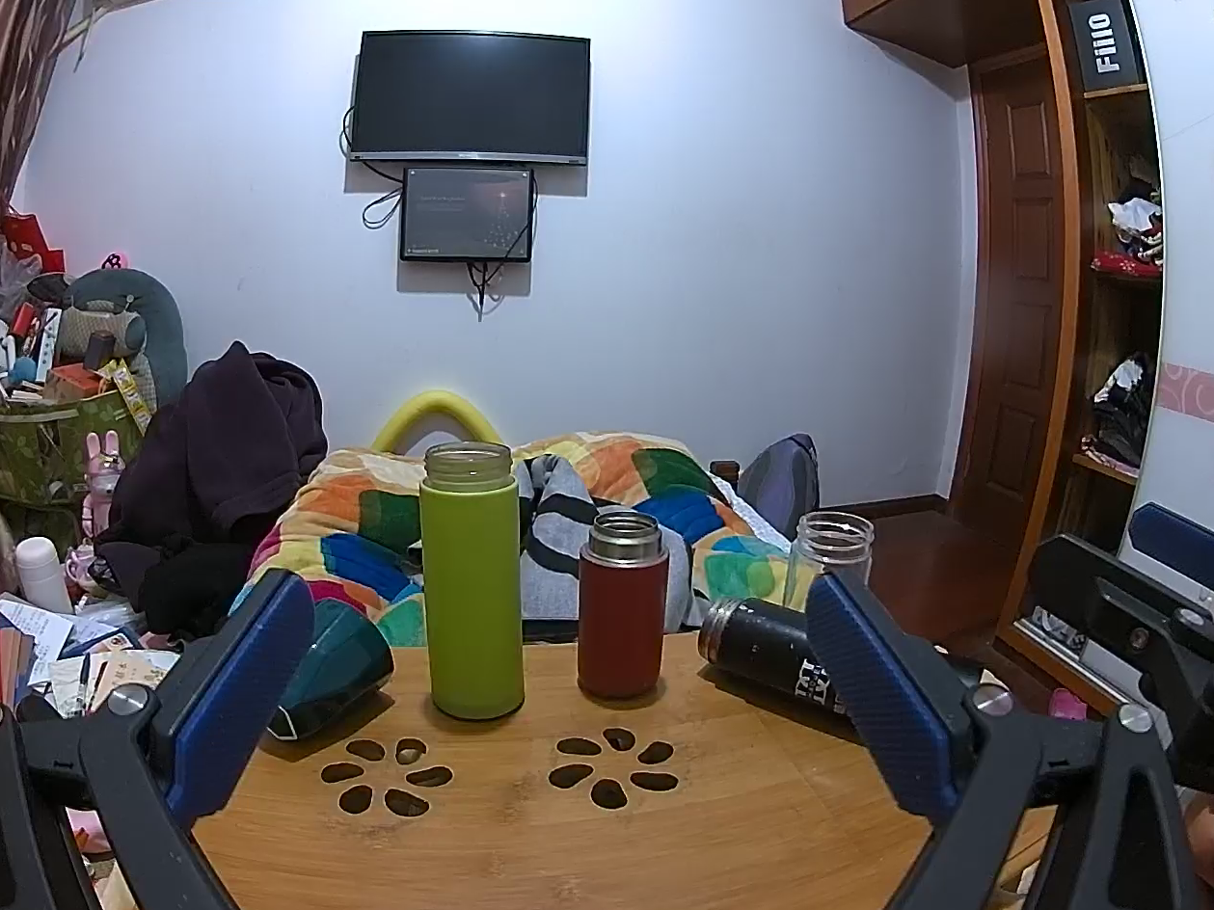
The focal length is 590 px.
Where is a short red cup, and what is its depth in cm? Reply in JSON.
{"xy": [622, 608], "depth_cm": 37.2}
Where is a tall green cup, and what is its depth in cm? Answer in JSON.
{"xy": [471, 581], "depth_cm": 34.6}
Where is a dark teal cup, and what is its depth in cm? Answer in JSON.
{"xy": [331, 675], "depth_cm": 32.1}
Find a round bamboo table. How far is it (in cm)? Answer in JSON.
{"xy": [543, 870], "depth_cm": 22.6}
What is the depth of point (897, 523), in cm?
226.9
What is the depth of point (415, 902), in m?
0.198
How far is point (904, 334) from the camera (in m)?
2.158
